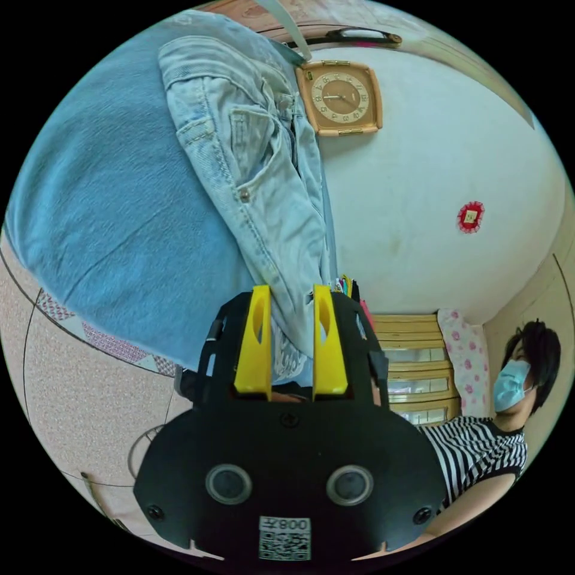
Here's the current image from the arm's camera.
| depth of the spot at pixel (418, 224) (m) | 1.06 |
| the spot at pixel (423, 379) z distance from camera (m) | 1.65 |
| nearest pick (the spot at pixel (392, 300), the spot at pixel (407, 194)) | spot at pixel (407, 194) |
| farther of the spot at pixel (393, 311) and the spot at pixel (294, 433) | spot at pixel (393, 311) |
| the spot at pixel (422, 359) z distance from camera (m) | 1.78 |
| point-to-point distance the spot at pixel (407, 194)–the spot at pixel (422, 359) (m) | 2.10 |
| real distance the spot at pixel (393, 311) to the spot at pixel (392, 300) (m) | 0.32 |
